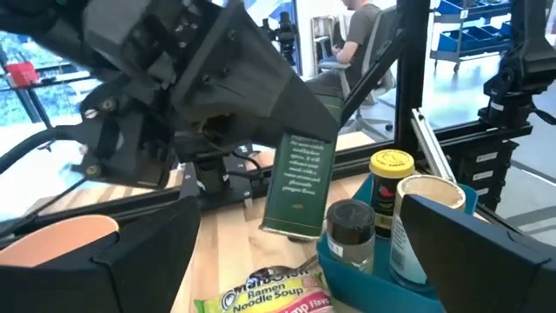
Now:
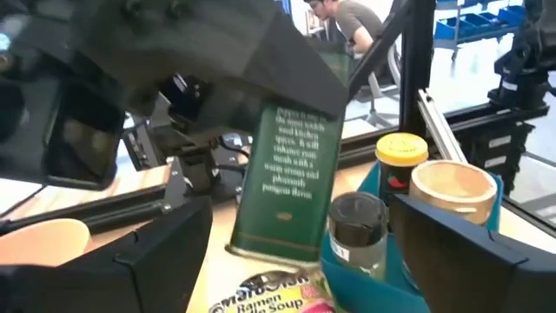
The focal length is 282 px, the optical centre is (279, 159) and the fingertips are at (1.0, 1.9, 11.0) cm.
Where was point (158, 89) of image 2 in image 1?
[206, 119]
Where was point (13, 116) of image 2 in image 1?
[114, 141]
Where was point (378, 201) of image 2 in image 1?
[369, 208]
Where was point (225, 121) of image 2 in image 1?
[248, 136]
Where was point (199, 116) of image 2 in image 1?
[229, 132]
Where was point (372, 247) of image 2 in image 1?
[362, 245]
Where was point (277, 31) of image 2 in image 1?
[292, 87]
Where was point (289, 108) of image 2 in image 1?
[300, 135]
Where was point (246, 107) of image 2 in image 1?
[263, 127]
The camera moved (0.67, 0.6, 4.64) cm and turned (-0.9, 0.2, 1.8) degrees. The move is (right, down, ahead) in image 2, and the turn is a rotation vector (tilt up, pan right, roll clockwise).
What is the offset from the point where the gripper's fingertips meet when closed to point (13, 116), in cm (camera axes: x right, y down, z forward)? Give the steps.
Match in image 1: (114, 141)
Lens distortion: small
With the camera's turn undone = (114, 141) rotated by (0.9, -0.2, -1.8) degrees = (112, 142)
Disparity in x = 112 - 13 = 99 px
Pixels from centre = 112 - 279 = -167 px
Depth = (focal length * move right - pixels from centre * move ahead) / disparity = (282 * 0.67 - (-167) * 4.64) / 99 = (188.94 - (-774.88)) / 99 = 963.82 / 99 = 9.7 cm
Right of the camera = (x - centre x) * depth / focal length = (13 - 279) * 9.7 / 282 = -9.1 cm
Down from the camera = (y - centre y) * depth / focal length = (116 - 159) * 9.7 / 282 = -1.5 cm
From the fingertips = (right, down, depth) - fingertips = (-9.1, -1.5, 9.7) - (1.0, 1.9, 11.0) = (-10.1, -3.4, -1.3) cm
Would the fingertips close on that exact spot? no
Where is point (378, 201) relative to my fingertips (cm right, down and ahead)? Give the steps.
Match in image 1: (369, 208)
Lens distortion: small
With the camera's turn undone = (369, 208) rotated by (0.9, -0.2, -1.8) degrees = (369, 201)
Disparity in x = 369 - 378 = -9 px, too small to triangulate
Estimated depth ~ 22.1 cm
Right of the camera = (x - centre x) * depth / focal length = (378 - 279) * 22.1 / 282 = 7.8 cm
Down from the camera = (y - centre y) * depth / focal length = (201 - 159) * 22.1 / 282 = 3.3 cm
From the fingertips = (right, down, depth) - fingertips = (7.8, 3.3, 22.1) - (1.0, 1.9, 11.0) = (6.8, 1.4, 11.1) cm
Would the fingertips close on that exact spot? no
